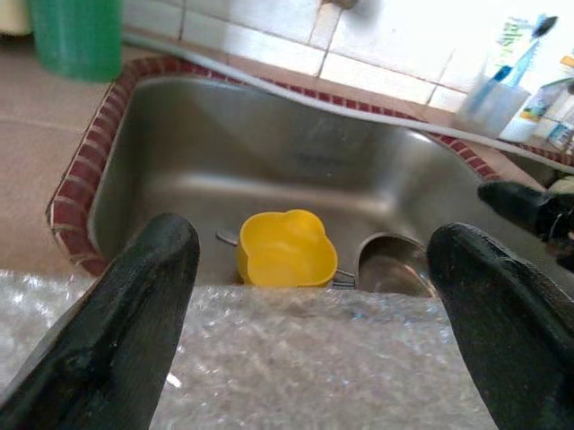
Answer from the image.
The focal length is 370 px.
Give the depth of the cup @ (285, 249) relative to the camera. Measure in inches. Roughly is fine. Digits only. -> 16
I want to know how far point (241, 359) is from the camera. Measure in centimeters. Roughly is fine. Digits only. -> 12
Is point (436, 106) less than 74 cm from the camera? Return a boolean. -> True
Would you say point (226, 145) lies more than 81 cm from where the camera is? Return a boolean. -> False
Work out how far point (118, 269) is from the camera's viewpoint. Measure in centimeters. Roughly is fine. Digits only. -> 7
